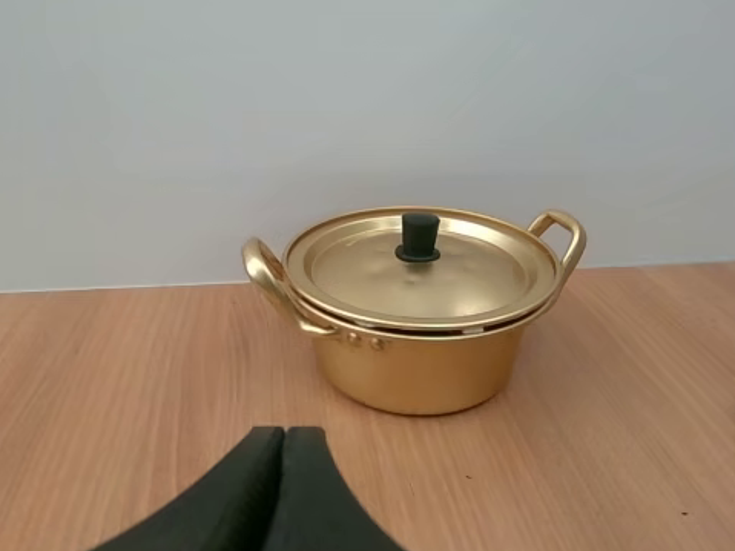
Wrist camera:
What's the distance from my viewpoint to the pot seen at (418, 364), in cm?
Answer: 32.4 centimeters
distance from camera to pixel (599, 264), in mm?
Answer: 540 millimeters
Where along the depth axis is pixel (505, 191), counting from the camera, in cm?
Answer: 49.8 centimeters
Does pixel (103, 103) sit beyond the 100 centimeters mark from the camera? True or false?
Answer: False
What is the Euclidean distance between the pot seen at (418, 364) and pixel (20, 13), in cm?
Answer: 34.4 centimeters
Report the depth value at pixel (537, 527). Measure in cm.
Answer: 27.9 centimeters
